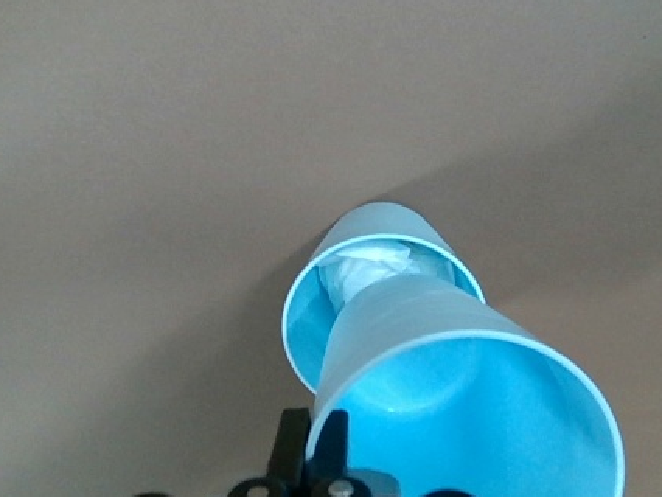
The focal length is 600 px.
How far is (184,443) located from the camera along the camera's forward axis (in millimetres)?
344

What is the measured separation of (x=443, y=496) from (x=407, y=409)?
11.9 centimetres

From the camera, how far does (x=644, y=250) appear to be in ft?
0.941

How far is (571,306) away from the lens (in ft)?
0.983

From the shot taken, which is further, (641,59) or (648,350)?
(648,350)

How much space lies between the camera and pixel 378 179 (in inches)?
11.21

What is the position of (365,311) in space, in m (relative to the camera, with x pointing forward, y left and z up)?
(0.190, -0.011, -0.020)

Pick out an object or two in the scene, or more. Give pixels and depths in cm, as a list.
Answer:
- held cup (470, 410): 21.5 cm
- standing cup (373, 272): 23.6 cm

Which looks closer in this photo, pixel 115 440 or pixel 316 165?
pixel 316 165

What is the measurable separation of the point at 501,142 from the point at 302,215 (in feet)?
0.329

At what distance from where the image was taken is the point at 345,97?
0.273 m

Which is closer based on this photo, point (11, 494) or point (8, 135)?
point (8, 135)

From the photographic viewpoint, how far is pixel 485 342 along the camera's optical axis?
0.729 feet

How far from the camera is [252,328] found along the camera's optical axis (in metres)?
0.316

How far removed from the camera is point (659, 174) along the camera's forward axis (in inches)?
10.78

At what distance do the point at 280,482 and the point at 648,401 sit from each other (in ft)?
0.867

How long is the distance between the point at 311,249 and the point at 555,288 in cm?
12.3

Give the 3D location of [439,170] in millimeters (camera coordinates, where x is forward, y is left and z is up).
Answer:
(281, -51, 37)
